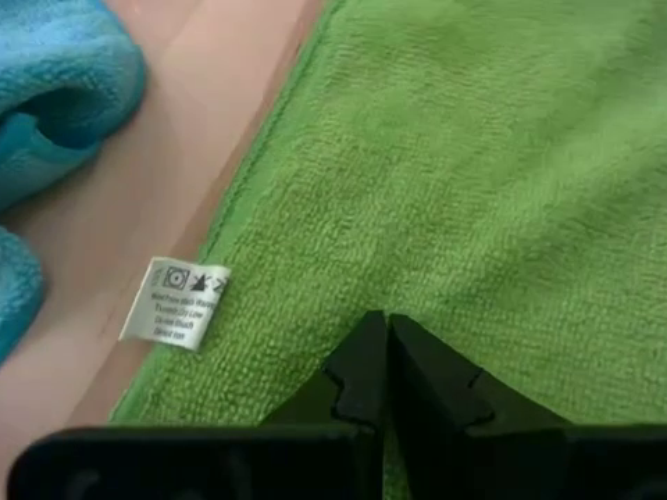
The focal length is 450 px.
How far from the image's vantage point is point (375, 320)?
0.329 ft

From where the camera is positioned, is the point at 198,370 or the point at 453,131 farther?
the point at 453,131

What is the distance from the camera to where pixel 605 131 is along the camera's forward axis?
0.126 meters

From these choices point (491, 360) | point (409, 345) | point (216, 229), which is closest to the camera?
point (409, 345)

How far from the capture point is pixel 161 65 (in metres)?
0.156

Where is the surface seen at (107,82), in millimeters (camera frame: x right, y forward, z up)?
(-65, 131, 48)

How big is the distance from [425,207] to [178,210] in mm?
71

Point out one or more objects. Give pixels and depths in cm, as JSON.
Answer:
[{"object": "white tag", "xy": [177, 304], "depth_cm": 11.8}]

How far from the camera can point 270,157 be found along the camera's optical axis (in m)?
0.134

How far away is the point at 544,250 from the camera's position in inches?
4.47

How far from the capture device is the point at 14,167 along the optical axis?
119 mm

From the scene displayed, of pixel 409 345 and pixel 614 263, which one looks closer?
pixel 409 345

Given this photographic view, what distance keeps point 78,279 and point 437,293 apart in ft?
0.320

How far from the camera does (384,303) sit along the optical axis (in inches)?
4.46

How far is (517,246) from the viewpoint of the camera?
0.114 meters

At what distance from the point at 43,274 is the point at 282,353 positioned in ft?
0.242

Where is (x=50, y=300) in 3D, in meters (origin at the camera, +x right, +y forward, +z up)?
(-0.077, 0.124, -0.014)

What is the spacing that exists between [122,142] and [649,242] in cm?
15.5
